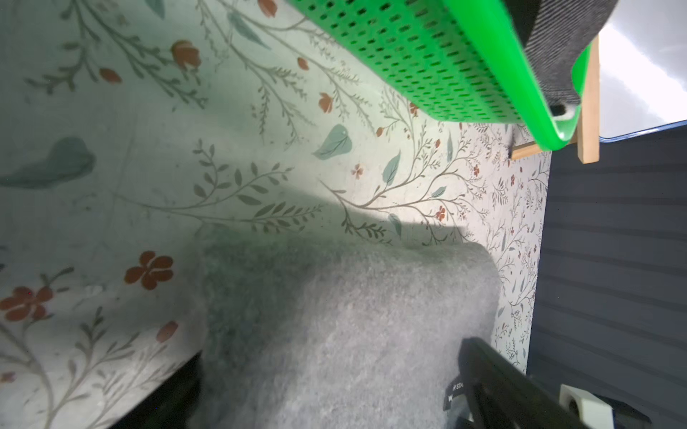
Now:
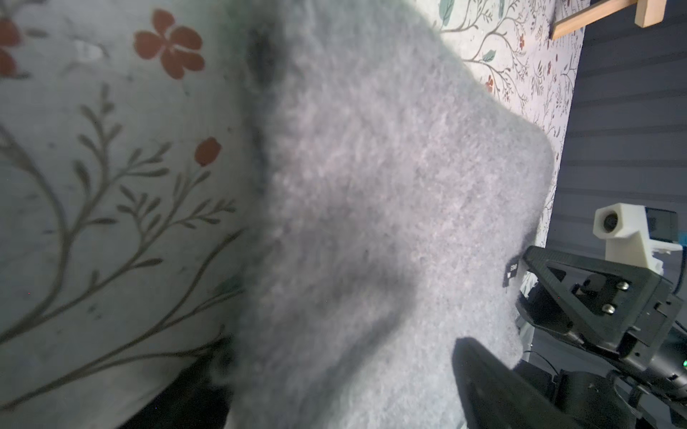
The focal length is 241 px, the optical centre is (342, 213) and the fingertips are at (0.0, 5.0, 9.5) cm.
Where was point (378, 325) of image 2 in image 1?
out of view
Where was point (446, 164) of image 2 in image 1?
[356, 334]
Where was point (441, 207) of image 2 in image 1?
[353, 365]
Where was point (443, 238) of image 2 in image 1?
[358, 387]
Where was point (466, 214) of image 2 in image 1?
[383, 365]
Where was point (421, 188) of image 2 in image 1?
[329, 360]
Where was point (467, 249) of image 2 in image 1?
[388, 390]
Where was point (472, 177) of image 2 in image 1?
[385, 337]
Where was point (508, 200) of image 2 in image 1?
[433, 341]
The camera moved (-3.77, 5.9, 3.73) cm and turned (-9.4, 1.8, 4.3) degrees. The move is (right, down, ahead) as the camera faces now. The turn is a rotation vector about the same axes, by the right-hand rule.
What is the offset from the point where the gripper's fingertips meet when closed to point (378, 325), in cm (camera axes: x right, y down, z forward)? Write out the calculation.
In image 1: out of view, so can't triangulate
Depth ≈ 11.3 cm
Right of the camera ≈ 1.6 cm
Down from the camera ≈ 4.9 cm
From the fingertips = (right, down, depth) - fingertips = (1.6, 4.9, 11.3) - (0.0, 5.0, 9.5) = (1.6, -0.1, 1.8) cm
Between the fingers? no
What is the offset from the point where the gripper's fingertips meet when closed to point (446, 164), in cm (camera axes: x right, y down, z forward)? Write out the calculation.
In image 1: (356, 334)
Lens distortion: small, but non-square pixels can throw off triangulation
Depth ≈ 10.2 cm
Right of the camera ≈ 4.4 cm
Down from the camera ≈ -1.9 cm
From the fingertips = (right, down, depth) - fingertips = (4.4, -1.9, 10.2) - (0.0, 5.0, 9.5) = (4.4, -6.9, 0.7) cm
Between the fingers? no
